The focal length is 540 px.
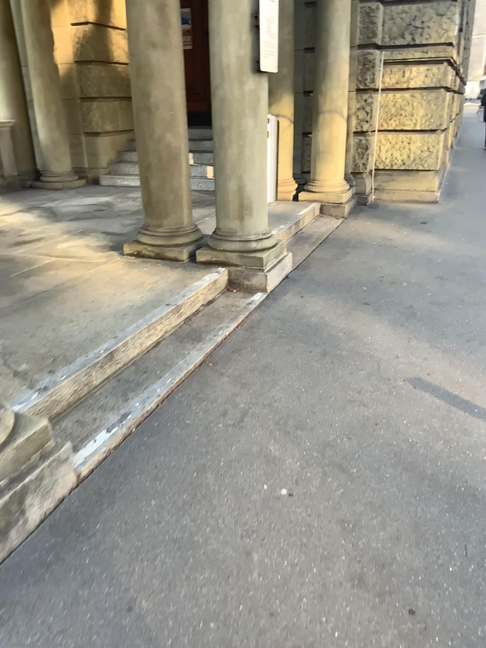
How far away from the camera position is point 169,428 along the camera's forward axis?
8.16 ft

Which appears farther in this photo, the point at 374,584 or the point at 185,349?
the point at 185,349

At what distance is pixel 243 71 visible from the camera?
3.79 meters

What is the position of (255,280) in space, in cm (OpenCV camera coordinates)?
(11, -28, 414)

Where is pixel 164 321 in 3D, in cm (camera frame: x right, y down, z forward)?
(-47, 3, 331)

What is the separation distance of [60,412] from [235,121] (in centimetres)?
260

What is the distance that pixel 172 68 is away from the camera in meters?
4.01

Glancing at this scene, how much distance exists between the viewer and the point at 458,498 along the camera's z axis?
2062 millimetres

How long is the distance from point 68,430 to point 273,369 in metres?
1.19

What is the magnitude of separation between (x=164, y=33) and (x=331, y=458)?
3.29m

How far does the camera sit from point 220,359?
10.2 feet

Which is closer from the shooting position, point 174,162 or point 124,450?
point 124,450

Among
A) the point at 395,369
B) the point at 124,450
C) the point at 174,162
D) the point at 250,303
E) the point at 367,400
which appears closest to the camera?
the point at 124,450

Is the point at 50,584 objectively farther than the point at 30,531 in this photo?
No

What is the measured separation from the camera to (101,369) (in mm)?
2750

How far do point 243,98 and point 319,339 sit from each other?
1819mm

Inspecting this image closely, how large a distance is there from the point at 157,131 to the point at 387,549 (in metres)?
3.41

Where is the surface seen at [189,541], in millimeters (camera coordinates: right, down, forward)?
(-181, 780, 1875)

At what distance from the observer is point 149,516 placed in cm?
198

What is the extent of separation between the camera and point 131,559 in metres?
1.80

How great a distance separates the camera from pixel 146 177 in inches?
171

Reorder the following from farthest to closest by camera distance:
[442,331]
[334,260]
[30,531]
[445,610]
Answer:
[334,260]
[442,331]
[30,531]
[445,610]

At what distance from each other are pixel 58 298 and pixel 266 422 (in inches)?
67.7
